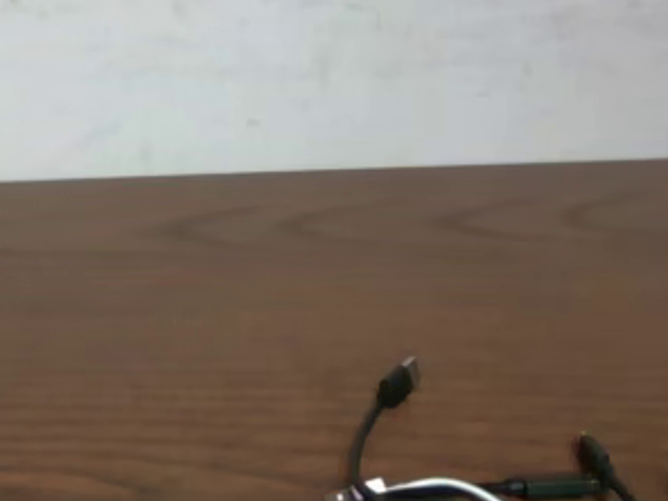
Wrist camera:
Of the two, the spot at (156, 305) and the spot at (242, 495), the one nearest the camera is the spot at (242, 495).
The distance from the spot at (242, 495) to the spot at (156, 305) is 16.0cm.
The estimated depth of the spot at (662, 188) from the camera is 60.8cm.
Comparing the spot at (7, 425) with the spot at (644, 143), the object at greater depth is the spot at (644, 143).
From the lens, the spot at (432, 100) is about 60.3cm away.
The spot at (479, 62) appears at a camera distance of 59.5cm.
